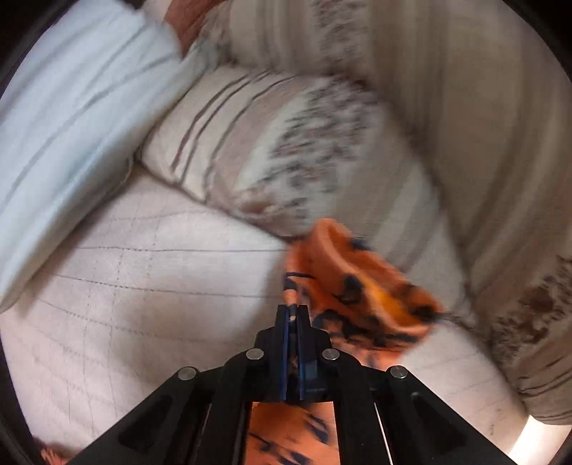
So how far away from us is the surface at <329, 200> in this picture, in inches? The depth at the surface at <329, 200> is 5.9 inches.
At what distance from the camera does the surface at <304, 128> appear, in inches? Relative to the camera, the surface at <304, 128> sits at a depth of 5.9 inches.
Check if the surface at <158, 278> is closer to camera than the surface at <439, 176>. No
Find the distance between the surface at <440, 254> and the camera. [inches] Judging by eye, the surface at <440, 254> is 5.5 inches from the camera.
For this image, determine the depth of the surface at <327, 190>. [inches] The distance from the camera to the surface at <327, 190> is 5.9 inches.
distance from camera to the surface at <433, 229>, in inches? The camera's distance to the surface at <433, 229> comes out to 5.5 inches.
The surface at <327, 190> to the surface at <433, 229>, how far, in inches? The distance from the surface at <327, 190> to the surface at <433, 229> is 3.4 inches.
What distance separates the surface at <158, 278> from the surface at <439, 176>, in inches? Going straight from the surface at <158, 278> to the surface at <439, 176> covers 9.3 inches.
